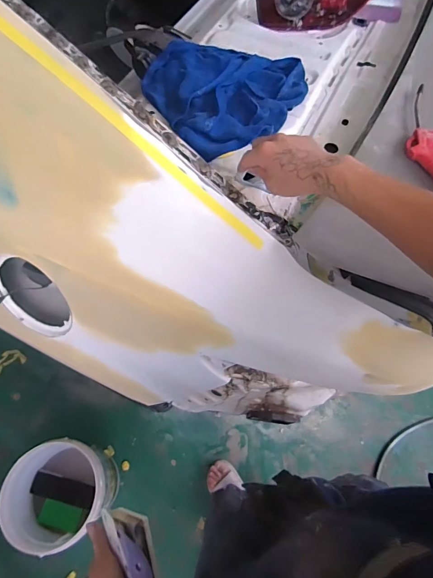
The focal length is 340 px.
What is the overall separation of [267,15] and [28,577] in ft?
5.906

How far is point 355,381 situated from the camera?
0.513m

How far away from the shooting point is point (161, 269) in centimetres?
53.0

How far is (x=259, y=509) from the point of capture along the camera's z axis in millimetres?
507

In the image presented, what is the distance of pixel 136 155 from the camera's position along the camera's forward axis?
46.6 centimetres

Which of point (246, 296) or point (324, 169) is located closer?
point (324, 169)

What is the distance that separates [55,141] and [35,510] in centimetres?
116.4

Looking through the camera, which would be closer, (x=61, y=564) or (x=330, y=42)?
(x=330, y=42)

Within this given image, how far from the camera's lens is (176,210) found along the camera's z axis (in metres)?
0.497

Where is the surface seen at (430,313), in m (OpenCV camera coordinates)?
(0.350, 0.041, 0.561)

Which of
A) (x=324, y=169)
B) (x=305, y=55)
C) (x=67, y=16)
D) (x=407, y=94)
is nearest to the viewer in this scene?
(x=324, y=169)

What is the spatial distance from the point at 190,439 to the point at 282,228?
3.618ft

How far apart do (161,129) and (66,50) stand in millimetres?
158

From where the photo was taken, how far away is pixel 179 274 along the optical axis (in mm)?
528

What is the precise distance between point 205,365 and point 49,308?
1.201ft

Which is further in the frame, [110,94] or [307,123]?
[307,123]

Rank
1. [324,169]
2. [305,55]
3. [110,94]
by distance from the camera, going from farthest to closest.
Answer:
1. [305,55]
2. [110,94]
3. [324,169]

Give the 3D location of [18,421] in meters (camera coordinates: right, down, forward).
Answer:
(-0.810, 0.543, 1.399)

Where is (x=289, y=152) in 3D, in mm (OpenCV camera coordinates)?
(91, -172, 429)

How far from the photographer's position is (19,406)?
140.5 cm

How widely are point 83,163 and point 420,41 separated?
0.616m

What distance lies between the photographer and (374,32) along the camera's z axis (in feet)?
2.364

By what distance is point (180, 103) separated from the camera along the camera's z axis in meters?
0.600
